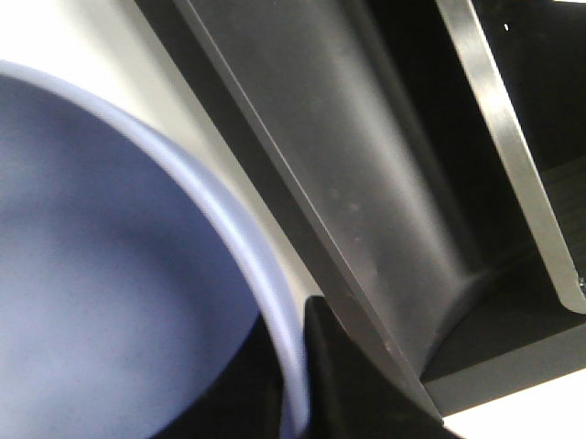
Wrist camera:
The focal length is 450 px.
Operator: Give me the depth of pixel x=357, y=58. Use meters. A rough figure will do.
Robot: 0.28
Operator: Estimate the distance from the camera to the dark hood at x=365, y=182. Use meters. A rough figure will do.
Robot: 0.30
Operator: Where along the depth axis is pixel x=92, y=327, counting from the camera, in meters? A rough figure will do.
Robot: 0.16
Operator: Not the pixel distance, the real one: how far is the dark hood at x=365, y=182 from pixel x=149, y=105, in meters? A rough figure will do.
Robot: 0.16
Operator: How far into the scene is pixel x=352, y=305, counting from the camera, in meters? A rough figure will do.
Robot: 0.30
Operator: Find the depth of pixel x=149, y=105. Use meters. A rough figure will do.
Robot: 0.31
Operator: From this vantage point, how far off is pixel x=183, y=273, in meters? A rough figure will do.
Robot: 0.15
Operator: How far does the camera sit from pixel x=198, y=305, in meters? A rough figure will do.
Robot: 0.15
